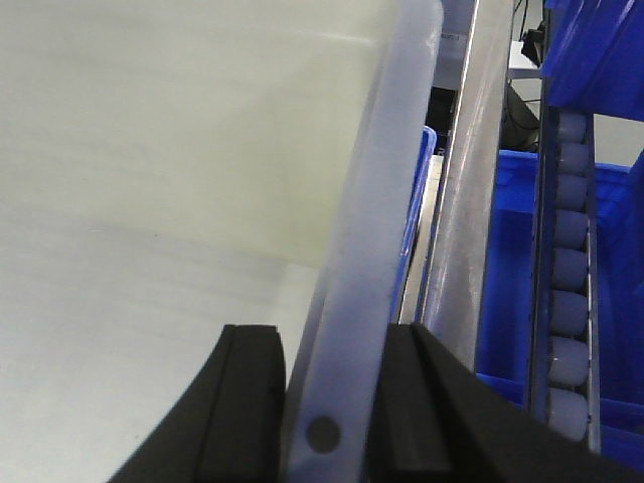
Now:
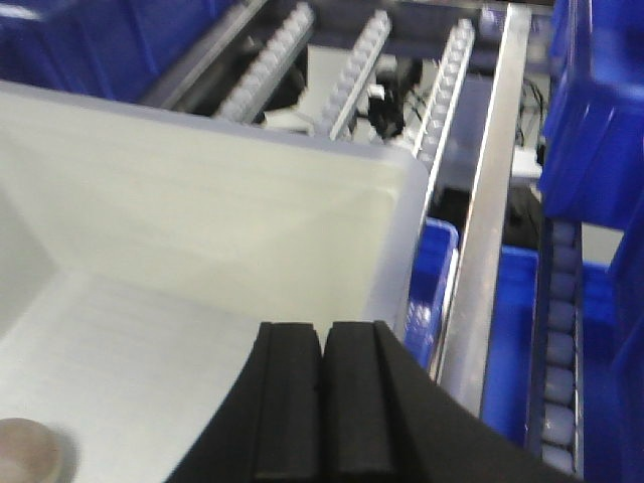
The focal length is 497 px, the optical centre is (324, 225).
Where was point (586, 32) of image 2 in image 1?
out of view
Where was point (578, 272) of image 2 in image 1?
[589, 173]
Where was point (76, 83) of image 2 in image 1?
out of view
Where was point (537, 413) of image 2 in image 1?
[543, 348]
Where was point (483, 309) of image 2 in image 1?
[479, 227]
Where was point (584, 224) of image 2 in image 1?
[596, 118]
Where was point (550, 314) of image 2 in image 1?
[558, 226]
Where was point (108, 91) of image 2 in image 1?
out of view
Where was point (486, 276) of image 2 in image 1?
[482, 185]
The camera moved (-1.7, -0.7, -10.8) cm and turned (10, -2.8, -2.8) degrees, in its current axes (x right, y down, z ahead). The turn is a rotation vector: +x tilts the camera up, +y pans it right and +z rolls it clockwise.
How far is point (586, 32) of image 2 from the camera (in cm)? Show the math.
Same point in image 1: out of view, so can't triangulate
Depth ≈ 50.4 cm
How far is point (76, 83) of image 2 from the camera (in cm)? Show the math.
Same point in image 1: out of view, so can't triangulate
Depth ≈ 63.6 cm
